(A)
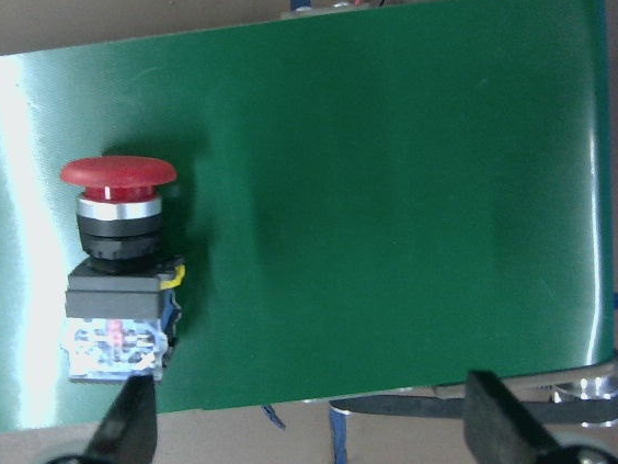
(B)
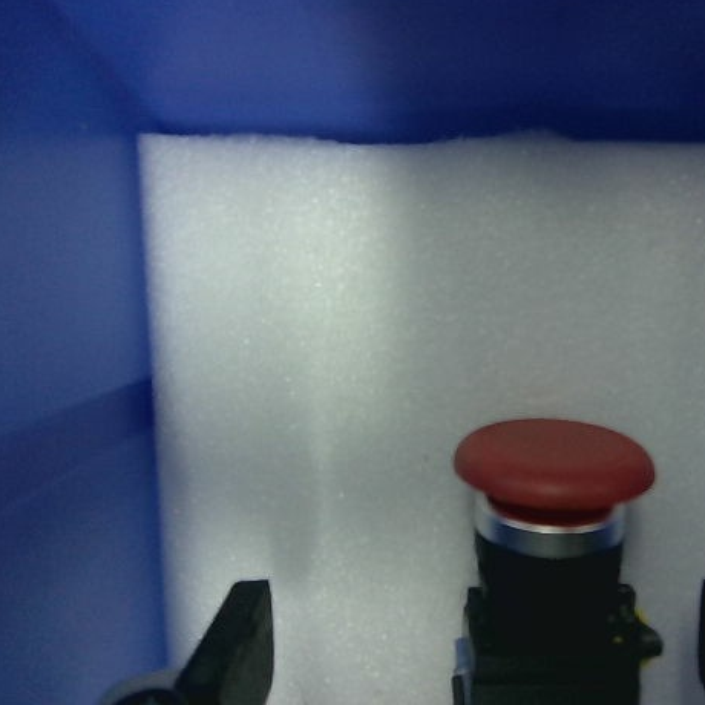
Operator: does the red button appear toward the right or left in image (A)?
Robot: Left
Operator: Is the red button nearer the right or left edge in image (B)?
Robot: Right
